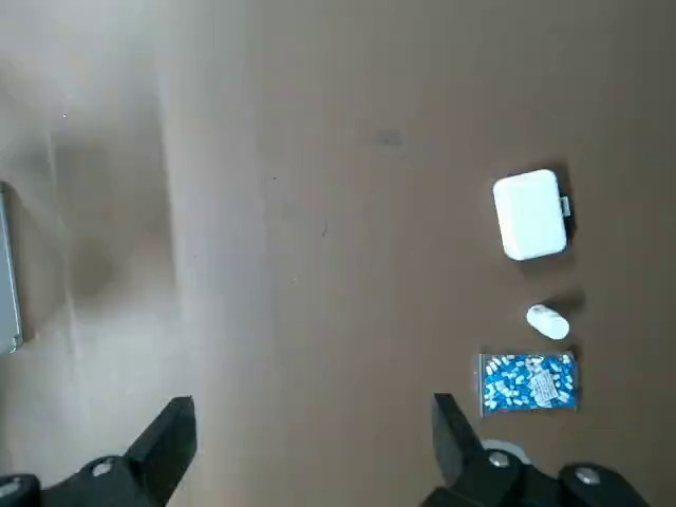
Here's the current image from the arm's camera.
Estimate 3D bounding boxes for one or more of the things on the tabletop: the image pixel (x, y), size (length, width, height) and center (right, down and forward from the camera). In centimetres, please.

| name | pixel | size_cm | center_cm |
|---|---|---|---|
| white plastic box | [528, 206] | [10.8, 7.7, 3.3] | [24.8, -5.0, 53.3] |
| white round object | [547, 321] | [3.3, 3.1, 6.0] | [27.4, 8.9, 53.5] |

